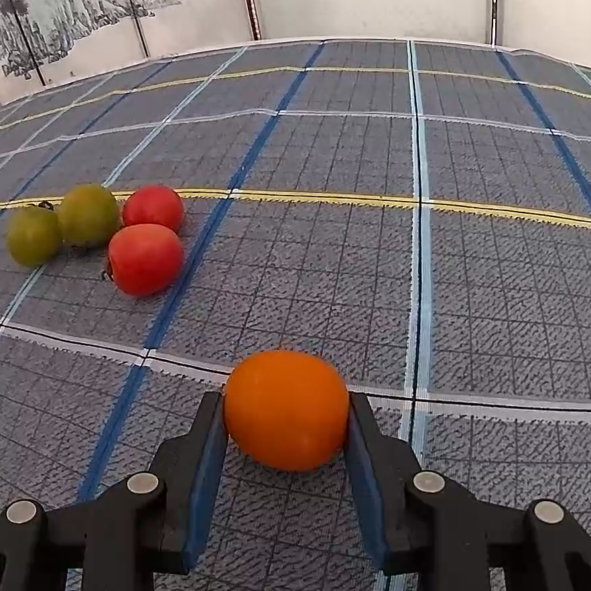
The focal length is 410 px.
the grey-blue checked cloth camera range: 14.8 centimetres
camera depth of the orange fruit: 10.3 centimetres
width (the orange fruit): 3.4 centimetres
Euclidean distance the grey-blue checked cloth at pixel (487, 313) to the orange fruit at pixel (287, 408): 9.3 centimetres
